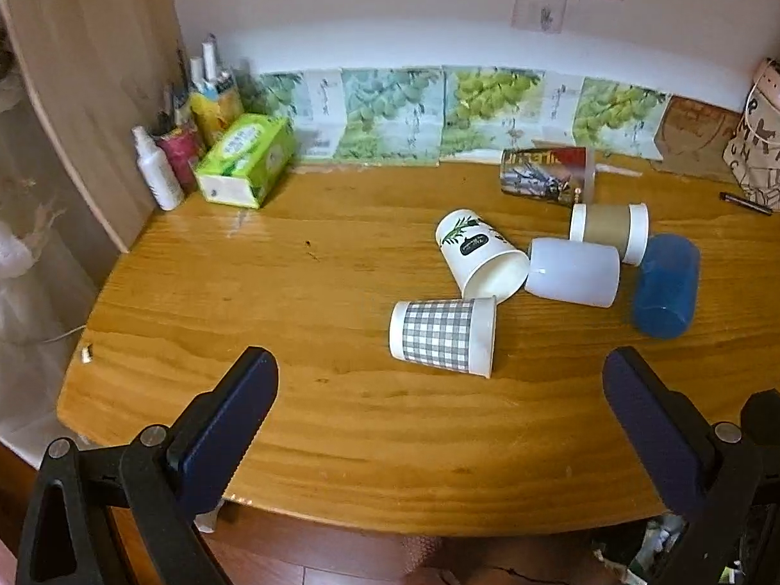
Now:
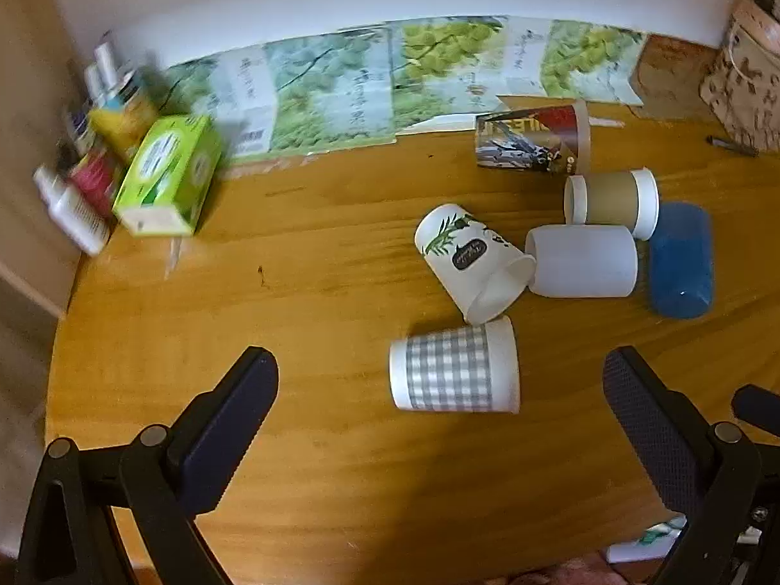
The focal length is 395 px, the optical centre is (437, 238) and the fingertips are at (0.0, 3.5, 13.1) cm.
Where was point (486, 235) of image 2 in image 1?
[490, 233]
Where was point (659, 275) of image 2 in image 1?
[642, 295]
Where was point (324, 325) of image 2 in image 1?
[349, 291]
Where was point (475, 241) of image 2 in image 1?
[480, 236]
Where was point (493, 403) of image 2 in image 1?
[470, 366]
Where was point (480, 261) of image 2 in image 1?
[480, 249]
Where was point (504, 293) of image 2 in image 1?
[499, 284]
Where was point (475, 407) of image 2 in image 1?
[455, 367]
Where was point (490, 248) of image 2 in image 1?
[491, 241]
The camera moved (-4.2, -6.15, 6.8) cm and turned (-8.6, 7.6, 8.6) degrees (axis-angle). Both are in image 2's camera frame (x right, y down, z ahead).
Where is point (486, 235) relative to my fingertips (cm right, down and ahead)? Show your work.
In image 1: (490, 233)
Lens distortion: small
Without the rotation = (490, 233) rotated by (8.6, -7.6, -8.6) degrees = (432, 170)
Parallax in y = 170 - 235 = -65 px
Pixels from centre = 170 - 238 = -68 px
Depth = (focal length * move down - pixels from centre * move ahead) / parallax = (395 * (-6.15) - (-68) * 6.8) / (-65) = (-2429.25 - (-462.4)) / (-65) = -1966.85 / (-65) = 30.3 cm
Right of the camera = (x - centre x) * depth / focal length = (486 - 437) * 30.3 / 395 = 3.8 cm
Down from the camera = (y - centre y) * depth / focal length = (235 - 238) * 30.3 / 395 = -0.2 cm
From the fingertips = (right, down, depth) - fingertips = (3.8, -0.2, 30.3) - (0.0, 3.5, 13.1) = (3.8, -3.7, 17.2) cm
Would closing now pinch that exact spot? no
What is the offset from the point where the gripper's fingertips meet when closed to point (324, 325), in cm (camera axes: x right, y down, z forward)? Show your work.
In image 1: (349, 291)
Lens distortion: small
Without the rotation = (349, 291) rotated by (8.6, -7.6, -8.6) degrees = (298, 249)
Parallax in y = 249 - 325 = -76 px
Pixels from centre = 249 - 238 = 11 px
Depth = (focal length * move down - pixels from centre * move ahead) / parallax = (395 * (-6.15) - 11 * 6.8) / (-76) = (-2429.25 - 74.8) / (-76) = -2504.05 / (-76) = 32.9 cm
Right of the camera ≈ -9.9 cm
Down from the camera ≈ 7.6 cm
From the fingertips = (right, down, depth) - fingertips = (-9.9, 7.6, 32.9) - (0.0, 3.5, 13.1) = (-9.9, 4.1, 19.8) cm
Would closing now pinch that exact spot? no
